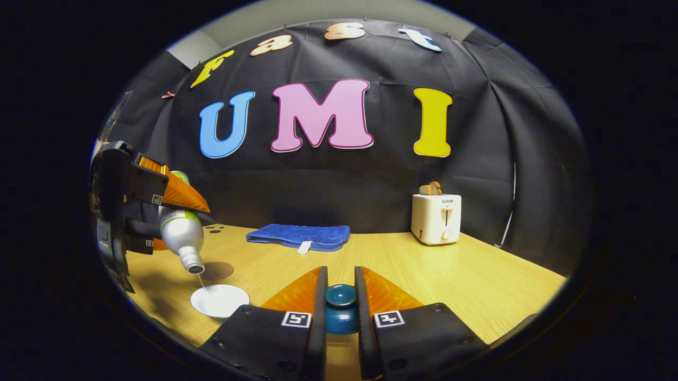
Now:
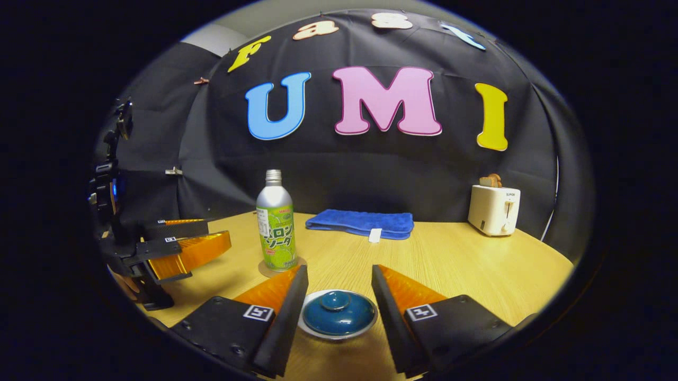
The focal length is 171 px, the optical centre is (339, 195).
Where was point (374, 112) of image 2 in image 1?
[306, 128]
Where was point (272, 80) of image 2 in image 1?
[223, 98]
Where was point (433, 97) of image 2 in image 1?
[366, 108]
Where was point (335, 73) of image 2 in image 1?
[275, 91]
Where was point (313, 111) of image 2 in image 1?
[253, 130]
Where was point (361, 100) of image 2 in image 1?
[295, 118]
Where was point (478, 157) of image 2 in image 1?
[417, 165]
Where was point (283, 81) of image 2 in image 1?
[231, 100]
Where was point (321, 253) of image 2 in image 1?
[247, 265]
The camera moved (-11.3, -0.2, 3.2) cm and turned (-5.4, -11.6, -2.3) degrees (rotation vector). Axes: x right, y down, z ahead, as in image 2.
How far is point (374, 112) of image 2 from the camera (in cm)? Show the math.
In image 1: (306, 128)
Lens distortion: too large to triangulate
Depth by eye ≈ 52.3 cm
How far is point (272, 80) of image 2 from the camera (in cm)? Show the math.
In image 1: (223, 98)
Lens distortion: too large to triangulate
Depth by eye ≈ 53.8 cm
